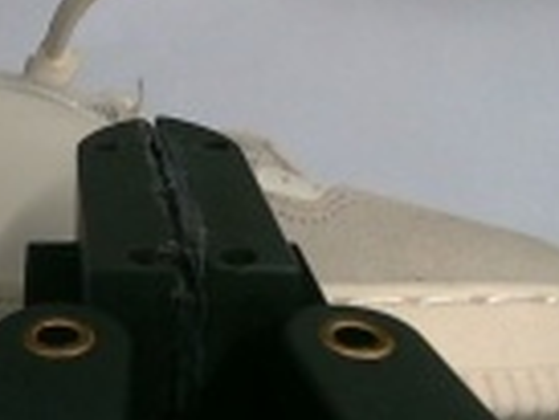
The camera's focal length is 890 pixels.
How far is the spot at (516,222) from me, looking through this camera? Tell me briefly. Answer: I'd say 0.243 m.
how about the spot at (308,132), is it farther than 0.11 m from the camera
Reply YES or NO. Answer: YES
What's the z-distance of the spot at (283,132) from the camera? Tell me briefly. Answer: Roughly 0.237 m.
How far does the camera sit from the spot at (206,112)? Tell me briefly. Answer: It's roughly 0.233 m from the lens.
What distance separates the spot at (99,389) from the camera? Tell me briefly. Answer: Maybe 0.065 m.
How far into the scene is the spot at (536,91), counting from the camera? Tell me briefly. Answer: It's roughly 0.273 m from the lens.
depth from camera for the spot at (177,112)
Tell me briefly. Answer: About 0.231 m from the camera.
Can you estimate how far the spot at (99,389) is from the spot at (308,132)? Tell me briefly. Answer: Somewhere around 0.179 m.
